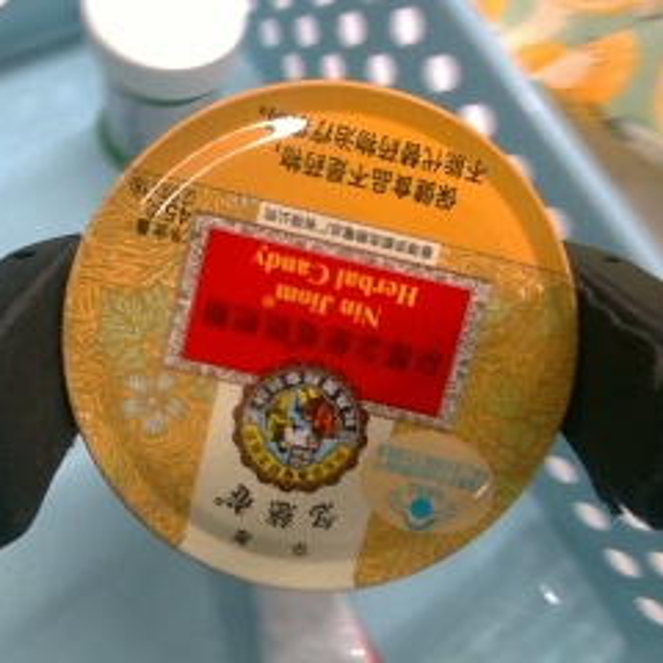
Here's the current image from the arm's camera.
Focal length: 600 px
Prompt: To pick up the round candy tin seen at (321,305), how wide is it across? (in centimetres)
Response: 7.0 centimetres.

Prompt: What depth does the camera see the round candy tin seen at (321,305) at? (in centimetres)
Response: 7.9 centimetres.

